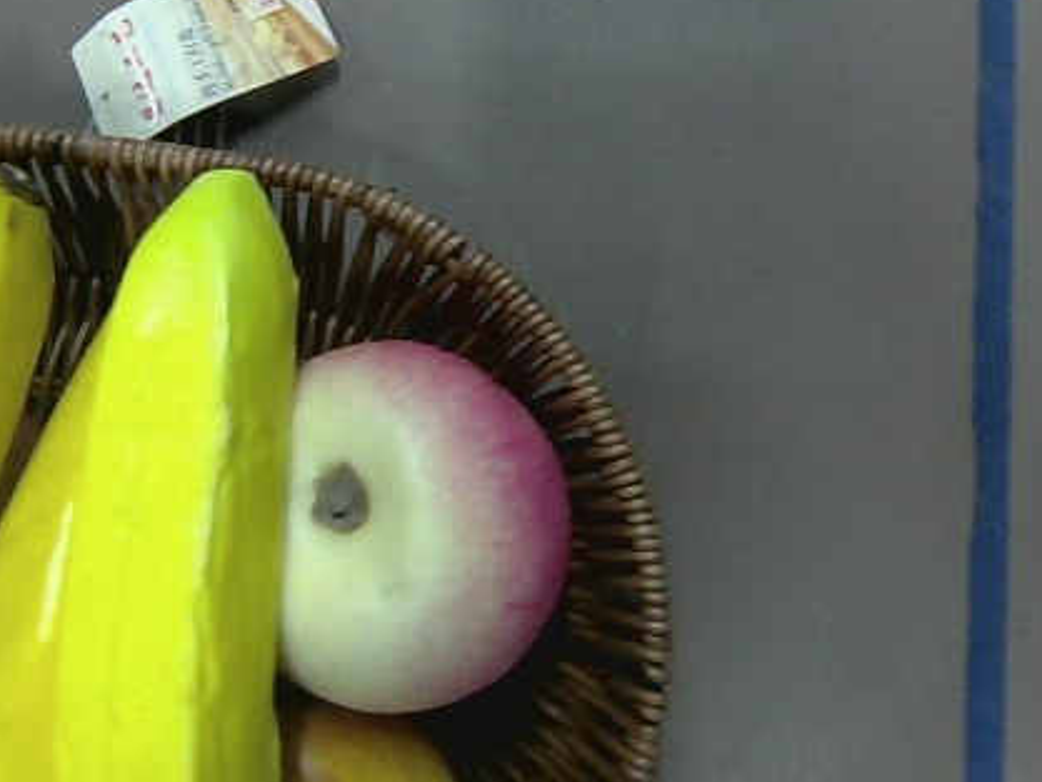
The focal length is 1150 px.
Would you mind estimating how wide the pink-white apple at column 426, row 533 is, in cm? 6.1 cm
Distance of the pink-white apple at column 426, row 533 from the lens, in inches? 9.2 in
